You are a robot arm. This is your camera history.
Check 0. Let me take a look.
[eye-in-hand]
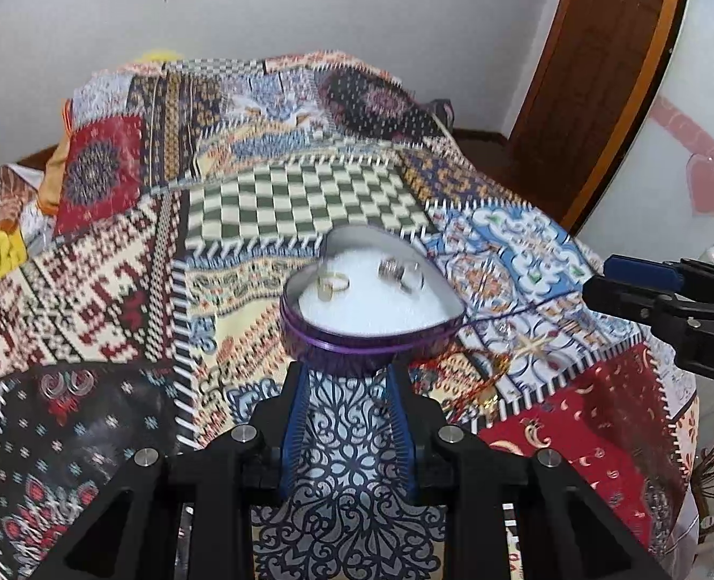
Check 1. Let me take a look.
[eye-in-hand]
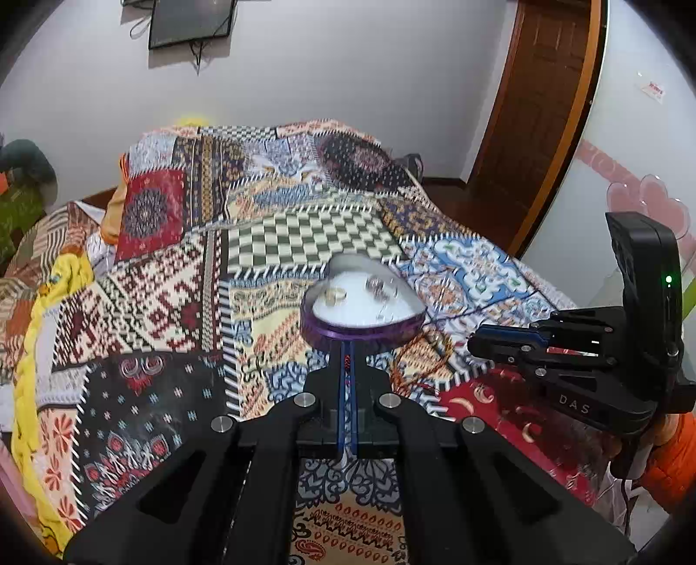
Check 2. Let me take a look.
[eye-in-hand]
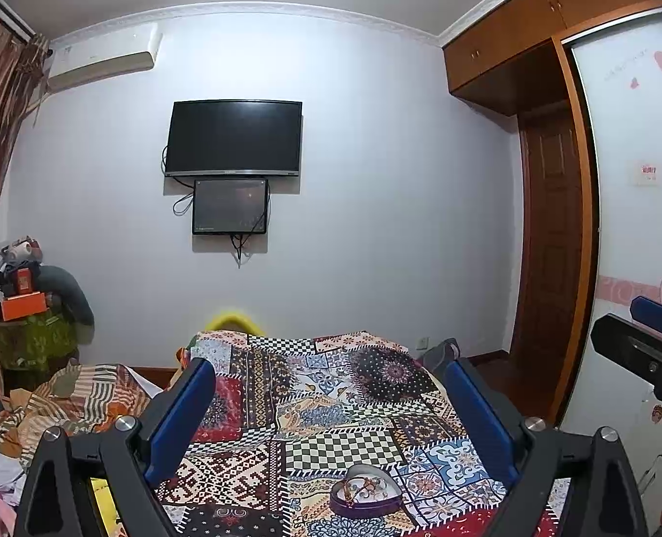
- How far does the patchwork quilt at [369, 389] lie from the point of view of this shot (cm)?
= 84.4
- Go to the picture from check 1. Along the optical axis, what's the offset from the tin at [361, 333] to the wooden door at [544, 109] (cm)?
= 98.0
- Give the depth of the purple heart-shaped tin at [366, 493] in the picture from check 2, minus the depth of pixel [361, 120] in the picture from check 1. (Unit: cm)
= -108.6
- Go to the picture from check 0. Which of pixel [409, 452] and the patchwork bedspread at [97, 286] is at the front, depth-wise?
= pixel [409, 452]
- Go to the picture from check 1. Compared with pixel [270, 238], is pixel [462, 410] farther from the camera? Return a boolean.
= false
